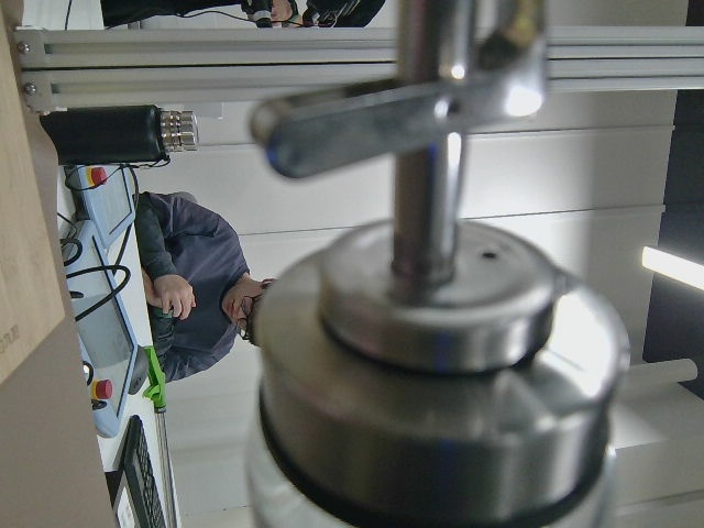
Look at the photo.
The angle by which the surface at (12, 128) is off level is 0 deg.
